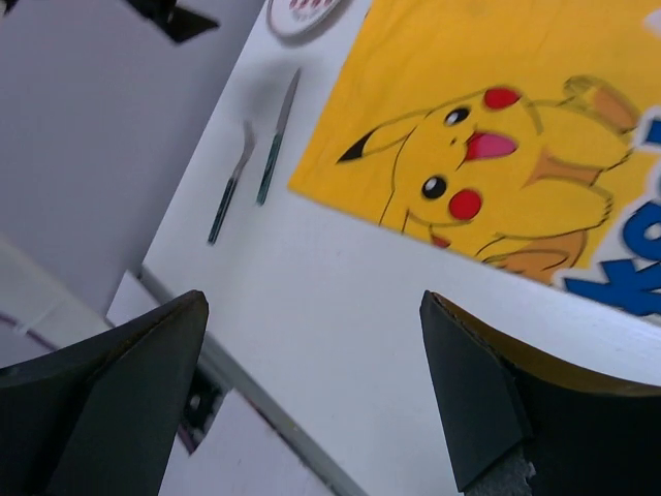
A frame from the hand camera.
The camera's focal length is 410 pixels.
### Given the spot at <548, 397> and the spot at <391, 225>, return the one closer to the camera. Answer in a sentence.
Depth-wise, of the spot at <548, 397> and the spot at <391, 225>, the nearer is the spot at <548, 397>.

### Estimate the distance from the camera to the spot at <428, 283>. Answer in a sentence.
Along the camera's viewing axis, the spot at <428, 283> is 42.5cm out.

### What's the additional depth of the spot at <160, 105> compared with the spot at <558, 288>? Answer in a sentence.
Subtracting the depth of the spot at <558, 288> from that of the spot at <160, 105> gives 43.2cm.

